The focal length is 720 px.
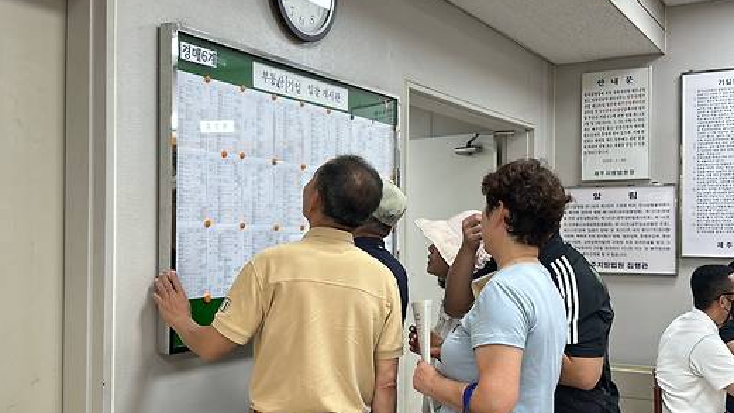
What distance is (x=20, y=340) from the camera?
163cm

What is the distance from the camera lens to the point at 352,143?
2502 mm

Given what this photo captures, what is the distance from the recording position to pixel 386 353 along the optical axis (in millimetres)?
1728

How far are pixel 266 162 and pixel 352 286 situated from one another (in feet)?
1.96

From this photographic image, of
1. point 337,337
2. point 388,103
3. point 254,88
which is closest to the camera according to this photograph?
point 337,337

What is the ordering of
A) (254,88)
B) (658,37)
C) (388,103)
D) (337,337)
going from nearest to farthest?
(337,337) → (254,88) → (388,103) → (658,37)

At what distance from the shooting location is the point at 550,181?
5.43 ft

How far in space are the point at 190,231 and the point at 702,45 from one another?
3.28m

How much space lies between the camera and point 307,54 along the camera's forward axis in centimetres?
233

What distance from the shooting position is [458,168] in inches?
170

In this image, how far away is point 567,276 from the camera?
5.94 feet

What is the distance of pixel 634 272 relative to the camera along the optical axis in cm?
411

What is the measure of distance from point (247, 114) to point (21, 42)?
587mm

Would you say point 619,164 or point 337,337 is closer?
point 337,337

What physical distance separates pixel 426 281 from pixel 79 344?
2.83 m

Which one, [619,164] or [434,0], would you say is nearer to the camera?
[434,0]

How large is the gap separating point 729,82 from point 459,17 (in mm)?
1663

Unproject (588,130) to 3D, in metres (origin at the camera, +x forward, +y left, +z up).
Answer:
(4.29, -1.32, 0.46)

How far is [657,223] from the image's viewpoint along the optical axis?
405 centimetres

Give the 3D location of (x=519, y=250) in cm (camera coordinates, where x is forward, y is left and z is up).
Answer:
(166, -35, -10)

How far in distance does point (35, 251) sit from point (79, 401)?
0.36 m

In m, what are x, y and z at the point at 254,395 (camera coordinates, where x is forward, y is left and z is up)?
(1.63, 0.25, -0.43)

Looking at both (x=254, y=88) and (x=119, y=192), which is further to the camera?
(x=254, y=88)
